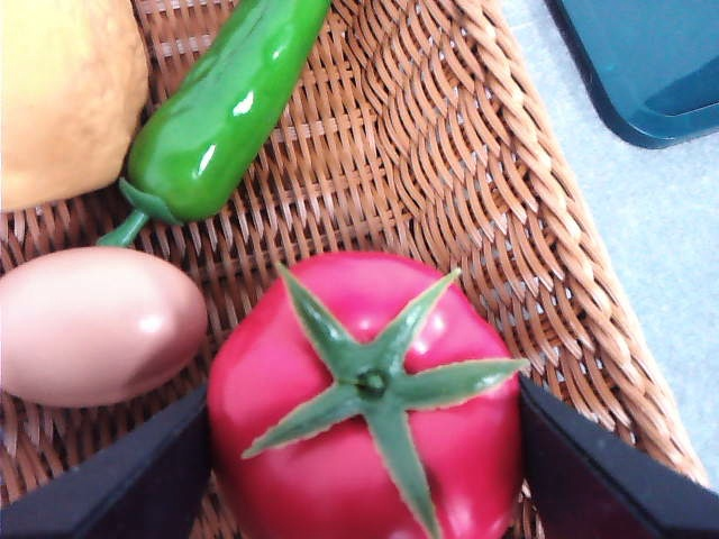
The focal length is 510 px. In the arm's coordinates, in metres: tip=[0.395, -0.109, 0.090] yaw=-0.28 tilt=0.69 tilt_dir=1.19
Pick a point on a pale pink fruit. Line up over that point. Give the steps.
Pale pink fruit: pixel (96, 326)
Where the gripper would land: (372, 392)
Offset right in the picture ~ -0.070 m
Offset up in the picture ~ 0.017 m
Picture right, in the arm's axes = (cos(yaw), sin(yaw)) = (cos(-0.28), sin(-0.28)) = (0.961, -0.276)
Picture up, in the arm's axes = (-sin(yaw), cos(yaw)) = (0.276, 0.961)
Move = offset right * picture right + offset up * picture up = -0.070 * (0.961, -0.276) + 0.017 * (0.276, 0.961) = (-0.063, 0.036) m
Target = tip + move = (0.395, -0.109) + (-0.063, 0.036) = (0.332, -0.073) m
Distance to move = sqrt((-0.063)**2 + 0.036**2) = 0.073 m
Lined up before moving (within 0.02 m)? 0.073 >= 0.02, so no
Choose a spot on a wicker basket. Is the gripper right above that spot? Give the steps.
Wicker basket: pixel (449, 147)
Where the gripper would land: (372, 392)
Offset right in the picture ~ 0.027 m
Offset up in the picture ~ 0.079 m
Picture right, in the arm's axes = (cos(yaw), sin(yaw)) = (cos(-0.28), sin(-0.28)) = (0.961, -0.276)
Picture up, in the arm's axes = (-sin(yaw), cos(yaw)) = (0.276, 0.961)
Move = offset right * picture right + offset up * picture up = 0.027 * (0.961, -0.276) + 0.079 * (0.276, 0.961) = (0.048, 0.068) m
Target = tip + move = (0.395, -0.109) + (0.048, 0.068) = (0.443, -0.041) m
Distance to move = sqrt(0.048**2 + 0.068**2) = 0.083 m
Lined up (within 0.02 m)? 0.083 >= 0.02, so no
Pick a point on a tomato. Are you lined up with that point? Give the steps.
Tomato: pixel (371, 450)
Where the gripper would land: (372, 392)
Offset right in the picture ~ -0.001 m
Offset up in the picture ~ -0.013 m
Picture right, in the arm's axes = (cos(yaw), sin(yaw)) = (cos(-0.28), sin(-0.28)) = (0.961, -0.276)
Picture up, in the arm's axes = (-sin(yaw), cos(yaw)) = (0.276, 0.961)
Move = offset right * picture right + offset up * picture up = -0.001 * (0.961, -0.276) + (-0.013) * (0.276, 0.961) = (-0.005, -0.012) m
Target = tip + move = (0.395, -0.109) + (-0.005, -0.012) = (0.390, -0.121) m
Distance to move = sqrt((-0.005)**2 + (-0.012)**2) = 0.013 m
Lined up (within 0.02 m)? 0.013 < 0.02, so yes
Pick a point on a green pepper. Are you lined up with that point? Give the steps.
Green pepper: pixel (230, 107)
Where the gripper would land: (372, 392)
Offset right in the picture ~ -0.042 m
Offset up in the picture ~ 0.089 m
Picture right, in the arm's axes = (cos(yaw), sin(yaw)) = (cos(-0.28), sin(-0.28)) = (0.961, -0.276)
Picture up, in the arm's axes = (-sin(yaw), cos(yaw)) = (0.276, 0.961)
Move = offset right * picture right + offset up * picture up = -0.042 * (0.961, -0.276) + 0.089 * (0.276, 0.961) = (-0.016, 0.097) m
Target = tip + move = (0.395, -0.109) + (-0.016, 0.097) = (0.379, -0.012) m
Distance to move = sqrt((-0.016)**2 + 0.097**2) = 0.098 m
Lined up (within 0.02 m)? 0.098 >= 0.02, so no
